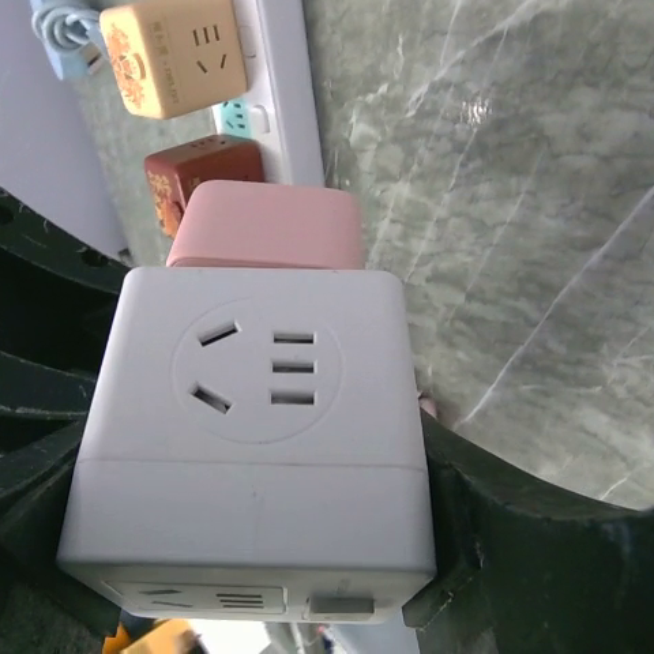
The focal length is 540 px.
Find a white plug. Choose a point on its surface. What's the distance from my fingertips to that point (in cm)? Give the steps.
Where the fingertips would meet: at (266, 391), depth ≈ 14.9 cm
White plug: at (252, 487), depth ≈ 8.3 cm
Forward = object depth − fingertip depth = 8.3 − 14.9 = -6.6 cm
Right of the fingertips ≈ 0.0 cm
Down from the fingertips ≈ 0.7 cm
Distance = √(forward² + right² + down²) = √((-6.6)² + 0.0² + 0.7²) = 6.6 cm
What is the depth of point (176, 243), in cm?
12.2
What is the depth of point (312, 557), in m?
0.077
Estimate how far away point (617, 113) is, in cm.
18.8
